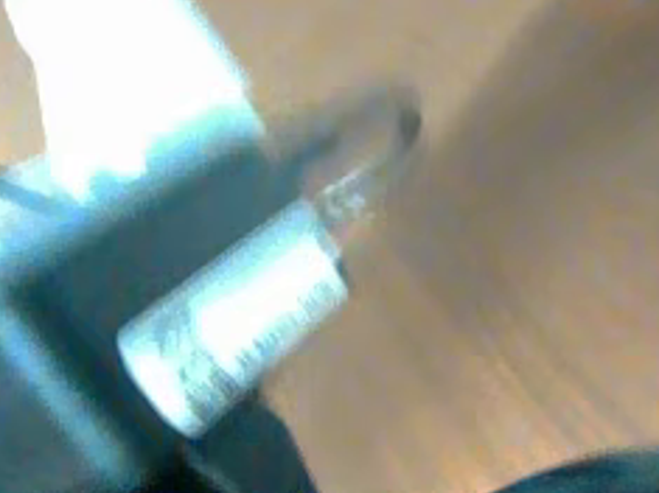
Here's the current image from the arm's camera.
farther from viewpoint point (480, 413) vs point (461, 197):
Point (461, 197)
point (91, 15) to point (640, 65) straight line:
59.6 cm
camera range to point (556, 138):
66.3 cm
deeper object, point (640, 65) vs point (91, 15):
Point (640, 65)
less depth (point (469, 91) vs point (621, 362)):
Point (621, 362)
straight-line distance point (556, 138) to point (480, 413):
22.9 cm
